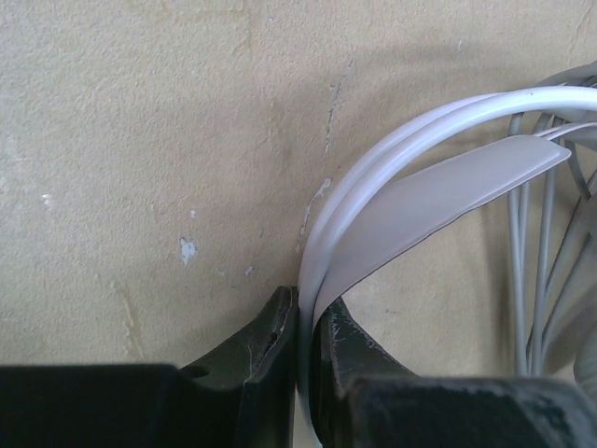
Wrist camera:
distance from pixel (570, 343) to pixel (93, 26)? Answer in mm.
270 mm
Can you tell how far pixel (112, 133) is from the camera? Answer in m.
0.129 m
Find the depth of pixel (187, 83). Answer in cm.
13.4 cm
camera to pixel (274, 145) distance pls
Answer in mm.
146 mm
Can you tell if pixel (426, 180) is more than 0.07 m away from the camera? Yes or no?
yes
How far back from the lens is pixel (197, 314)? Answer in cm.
14.4 cm
